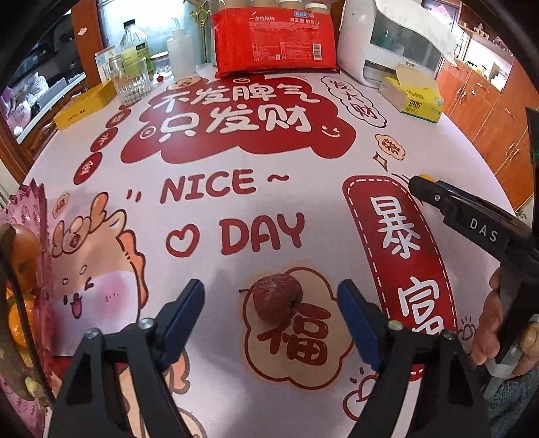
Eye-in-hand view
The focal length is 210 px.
[request] how wide would u say the dark red fruit near x=278, y=294 is
In inches, please.
[reply] 1.2 in
[request] Please report the distance between the lens and the dark red fruit near x=278, y=294. In inches, please.
[reply] 4.5 in
